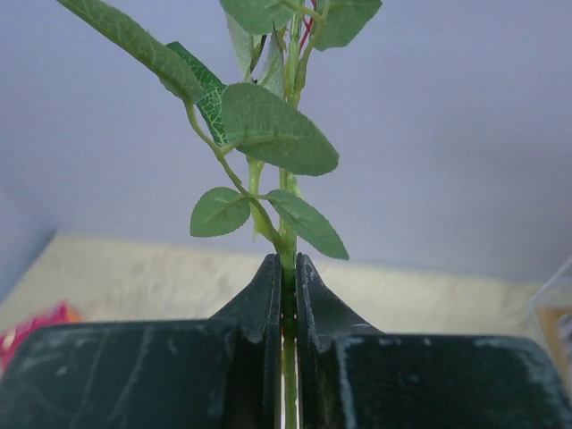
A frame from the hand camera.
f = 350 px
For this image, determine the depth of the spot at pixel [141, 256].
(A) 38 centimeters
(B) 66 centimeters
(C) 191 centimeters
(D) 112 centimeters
B
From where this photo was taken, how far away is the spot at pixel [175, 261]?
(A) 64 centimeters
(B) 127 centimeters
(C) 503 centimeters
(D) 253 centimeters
A
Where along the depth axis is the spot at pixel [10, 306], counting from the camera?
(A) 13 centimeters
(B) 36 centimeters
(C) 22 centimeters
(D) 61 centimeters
D
